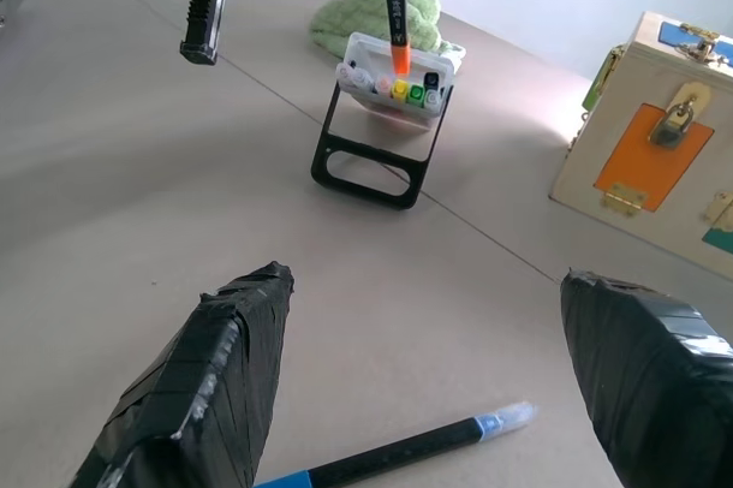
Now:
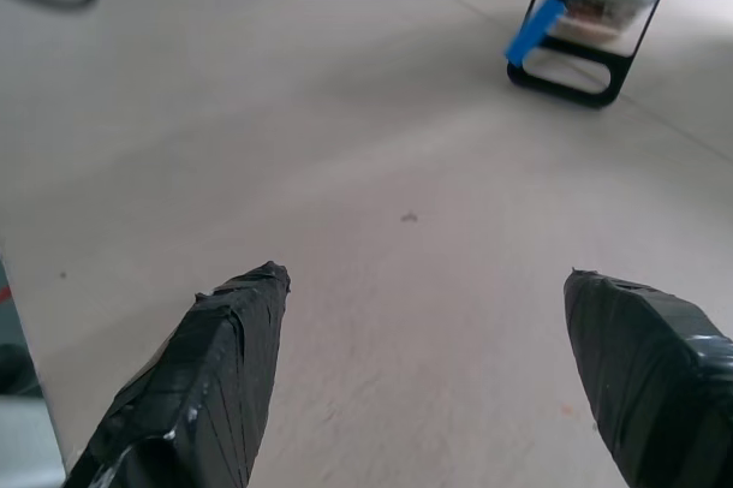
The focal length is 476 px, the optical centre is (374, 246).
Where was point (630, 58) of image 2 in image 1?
[425, 162]
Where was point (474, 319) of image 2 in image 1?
hidden
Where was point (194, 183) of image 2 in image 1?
out of view
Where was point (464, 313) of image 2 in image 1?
hidden
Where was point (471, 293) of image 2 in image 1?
hidden
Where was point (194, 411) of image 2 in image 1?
on the gripper
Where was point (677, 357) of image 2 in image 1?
on the gripper
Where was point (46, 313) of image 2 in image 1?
out of view
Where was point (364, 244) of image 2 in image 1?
hidden
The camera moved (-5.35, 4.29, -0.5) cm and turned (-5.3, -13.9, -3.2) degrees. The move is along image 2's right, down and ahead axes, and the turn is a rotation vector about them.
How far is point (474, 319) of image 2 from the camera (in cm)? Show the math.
In image 1: hidden, so can't triangulate
Estimated depth ≈ 21.4 cm
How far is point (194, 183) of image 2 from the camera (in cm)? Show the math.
In image 1: out of view, so can't triangulate
Estimated depth ≈ 25.8 cm
